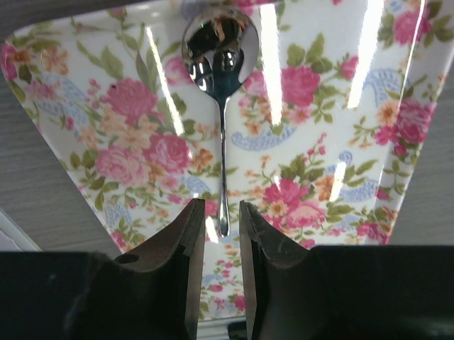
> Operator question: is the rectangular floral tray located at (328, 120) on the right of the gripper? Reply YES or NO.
YES
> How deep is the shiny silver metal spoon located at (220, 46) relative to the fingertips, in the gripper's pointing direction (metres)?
0.040 m more.
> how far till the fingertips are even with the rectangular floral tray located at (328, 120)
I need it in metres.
Estimated 0.049 m.
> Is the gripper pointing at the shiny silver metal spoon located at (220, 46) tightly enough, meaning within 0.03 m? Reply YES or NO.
NO
